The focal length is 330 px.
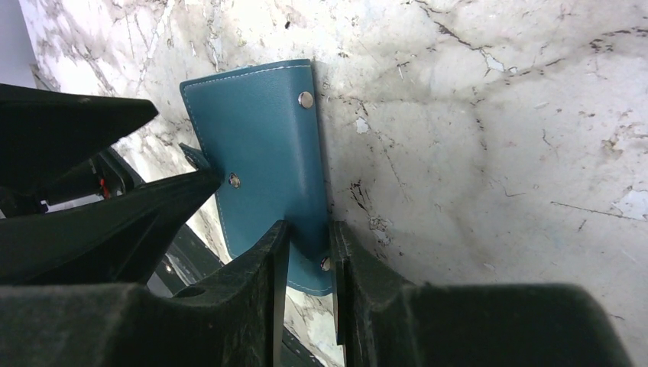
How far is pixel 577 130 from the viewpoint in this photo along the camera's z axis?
8.2 cm

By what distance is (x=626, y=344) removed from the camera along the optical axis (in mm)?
89

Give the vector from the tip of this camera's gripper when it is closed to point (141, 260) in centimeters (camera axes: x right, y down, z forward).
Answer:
(-7.9, 1.6, 0.4)

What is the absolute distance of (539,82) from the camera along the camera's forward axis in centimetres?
8.5

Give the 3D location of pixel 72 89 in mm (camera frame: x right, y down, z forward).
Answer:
(-319, -122, 412)

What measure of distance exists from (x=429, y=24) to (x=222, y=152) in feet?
0.364

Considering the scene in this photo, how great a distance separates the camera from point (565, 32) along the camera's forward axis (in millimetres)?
78

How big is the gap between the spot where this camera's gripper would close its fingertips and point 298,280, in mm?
33

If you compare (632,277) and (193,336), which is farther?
(632,277)

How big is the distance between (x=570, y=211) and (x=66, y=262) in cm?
16.1

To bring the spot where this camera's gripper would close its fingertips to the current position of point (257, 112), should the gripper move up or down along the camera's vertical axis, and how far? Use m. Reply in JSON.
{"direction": "up", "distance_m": 0.049}

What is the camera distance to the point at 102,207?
12.1cm

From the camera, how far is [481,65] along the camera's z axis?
0.305 feet

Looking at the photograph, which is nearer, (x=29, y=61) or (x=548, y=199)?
(x=548, y=199)

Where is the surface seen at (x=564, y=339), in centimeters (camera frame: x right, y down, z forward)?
(2.2, 1.4, 3.0)

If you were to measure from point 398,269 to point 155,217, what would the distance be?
0.107 m

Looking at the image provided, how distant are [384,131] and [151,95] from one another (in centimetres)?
21.1

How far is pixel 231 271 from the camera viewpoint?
0.087 metres

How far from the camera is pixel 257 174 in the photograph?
155 mm

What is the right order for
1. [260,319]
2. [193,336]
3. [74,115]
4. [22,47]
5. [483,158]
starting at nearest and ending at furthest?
[193,336], [260,319], [483,158], [74,115], [22,47]

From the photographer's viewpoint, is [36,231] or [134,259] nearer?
[36,231]

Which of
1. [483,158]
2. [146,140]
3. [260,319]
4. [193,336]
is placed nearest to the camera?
[193,336]

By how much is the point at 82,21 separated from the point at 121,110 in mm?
230

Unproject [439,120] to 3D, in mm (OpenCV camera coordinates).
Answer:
(36, -21, 106)

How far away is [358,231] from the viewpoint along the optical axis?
0.477ft

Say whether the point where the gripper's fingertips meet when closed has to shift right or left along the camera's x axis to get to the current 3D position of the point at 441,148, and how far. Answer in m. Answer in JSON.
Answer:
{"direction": "right", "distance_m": 0.044}

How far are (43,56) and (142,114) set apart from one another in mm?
458
